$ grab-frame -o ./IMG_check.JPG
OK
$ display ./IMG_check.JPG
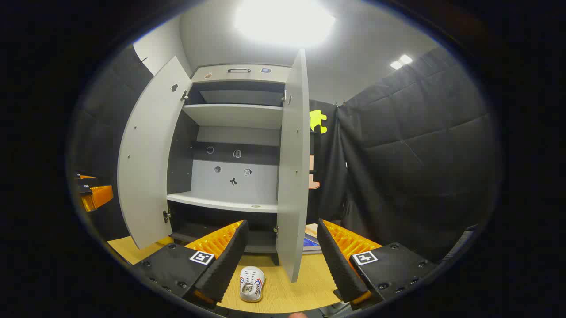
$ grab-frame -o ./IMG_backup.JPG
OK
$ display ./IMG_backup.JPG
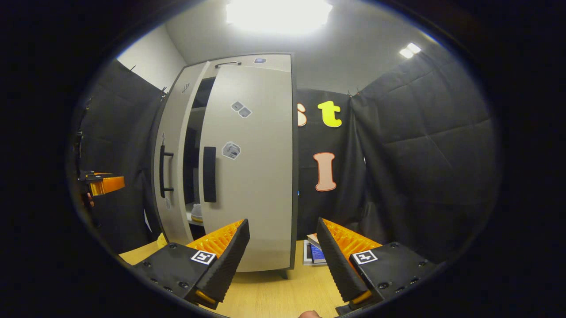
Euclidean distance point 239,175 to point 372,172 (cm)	98.2
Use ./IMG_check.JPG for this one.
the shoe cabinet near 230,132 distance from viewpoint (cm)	76.4
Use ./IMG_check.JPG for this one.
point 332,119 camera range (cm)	131.0
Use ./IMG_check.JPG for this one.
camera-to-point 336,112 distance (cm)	132.7
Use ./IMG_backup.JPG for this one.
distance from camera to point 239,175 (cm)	31.2
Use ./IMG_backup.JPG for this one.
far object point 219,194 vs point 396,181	point 396,181
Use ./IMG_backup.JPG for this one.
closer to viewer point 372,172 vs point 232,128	point 232,128
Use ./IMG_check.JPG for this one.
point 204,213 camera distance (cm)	68.0
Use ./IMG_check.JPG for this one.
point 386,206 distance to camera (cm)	72.1
